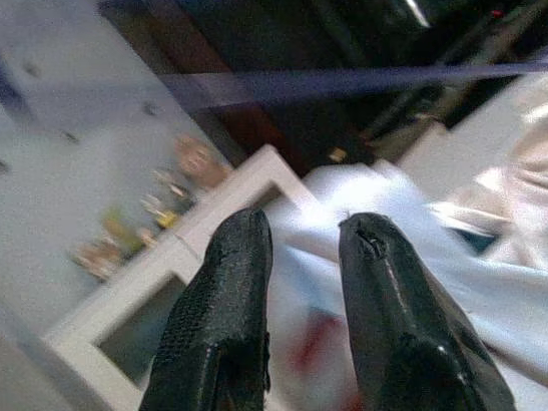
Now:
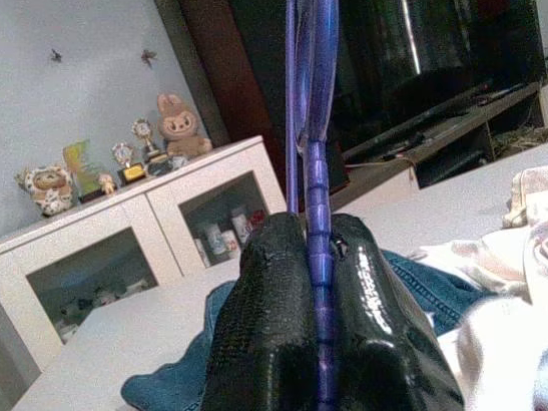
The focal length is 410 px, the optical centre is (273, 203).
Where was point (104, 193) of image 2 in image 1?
[144, 245]
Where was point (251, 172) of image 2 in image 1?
[270, 180]
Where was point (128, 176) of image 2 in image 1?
[162, 223]
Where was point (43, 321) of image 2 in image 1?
[121, 380]
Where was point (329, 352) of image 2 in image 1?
on the gripper
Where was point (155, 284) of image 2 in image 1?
hidden
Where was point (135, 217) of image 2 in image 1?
[175, 260]
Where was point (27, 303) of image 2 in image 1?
[103, 367]
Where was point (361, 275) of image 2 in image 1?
on the gripper
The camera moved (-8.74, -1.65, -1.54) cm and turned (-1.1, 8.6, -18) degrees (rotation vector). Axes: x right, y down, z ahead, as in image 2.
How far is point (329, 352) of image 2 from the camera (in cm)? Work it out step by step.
Same point in image 1: it moves with the camera, so can't triangulate
Depth ~ 6.9 cm
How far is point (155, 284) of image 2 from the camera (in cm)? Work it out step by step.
Same point in image 1: hidden, so can't triangulate
Depth ~ 102.4 cm
